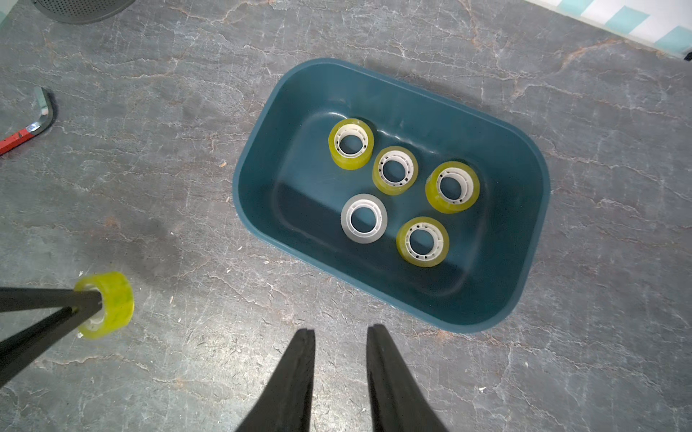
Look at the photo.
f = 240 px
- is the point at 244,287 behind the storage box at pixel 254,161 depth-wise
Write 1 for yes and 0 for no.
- 1
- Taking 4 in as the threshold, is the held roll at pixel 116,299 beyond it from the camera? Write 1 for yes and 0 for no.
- 1
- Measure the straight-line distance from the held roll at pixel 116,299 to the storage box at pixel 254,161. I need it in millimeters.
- ~161 mm.
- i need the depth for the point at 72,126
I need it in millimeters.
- ~302 mm.
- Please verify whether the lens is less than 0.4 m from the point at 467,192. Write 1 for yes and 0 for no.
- 1
